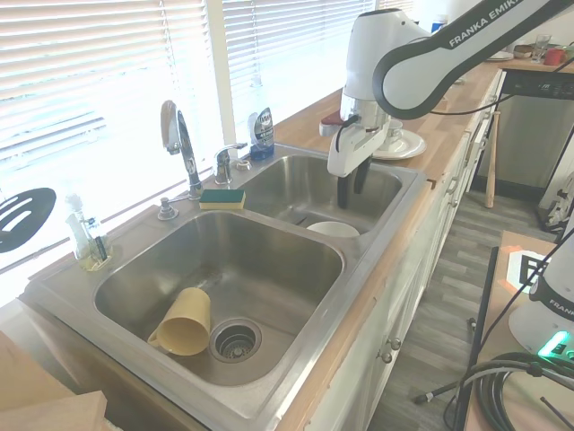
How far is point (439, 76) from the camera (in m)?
0.458
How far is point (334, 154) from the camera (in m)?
0.612
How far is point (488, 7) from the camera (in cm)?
41.3
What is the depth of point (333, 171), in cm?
62.7
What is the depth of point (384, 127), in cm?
71.9
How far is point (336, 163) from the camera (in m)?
0.616
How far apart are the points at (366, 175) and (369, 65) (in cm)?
24.5
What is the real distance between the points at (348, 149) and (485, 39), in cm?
24.2
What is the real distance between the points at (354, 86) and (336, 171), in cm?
14.6
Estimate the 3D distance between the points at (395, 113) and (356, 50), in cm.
13.7
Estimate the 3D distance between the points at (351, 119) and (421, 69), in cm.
16.2
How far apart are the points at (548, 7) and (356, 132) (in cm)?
28.9
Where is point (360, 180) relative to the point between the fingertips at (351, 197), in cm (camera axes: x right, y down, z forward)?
2.2, -3.8, 1.4
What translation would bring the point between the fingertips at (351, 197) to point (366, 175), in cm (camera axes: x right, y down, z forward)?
3.3, -4.6, 0.0
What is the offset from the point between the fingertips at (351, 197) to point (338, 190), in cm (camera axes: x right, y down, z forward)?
-3.5, -1.0, -5.4
